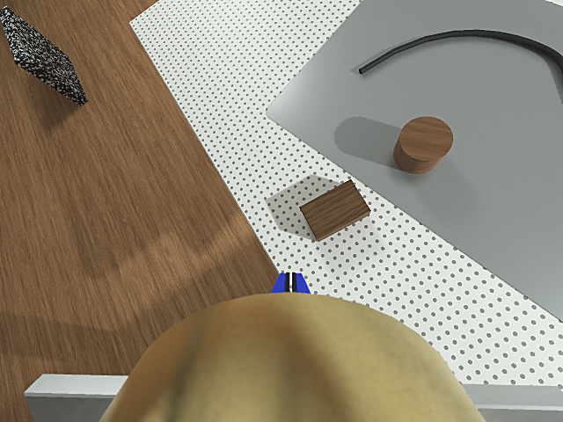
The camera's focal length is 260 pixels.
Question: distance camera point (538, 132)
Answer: 10.9 inches

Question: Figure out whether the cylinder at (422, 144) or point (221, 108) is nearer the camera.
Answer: the cylinder at (422, 144)

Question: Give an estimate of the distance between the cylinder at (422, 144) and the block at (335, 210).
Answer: 4.2 inches

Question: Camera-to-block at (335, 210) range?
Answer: 11.0 inches

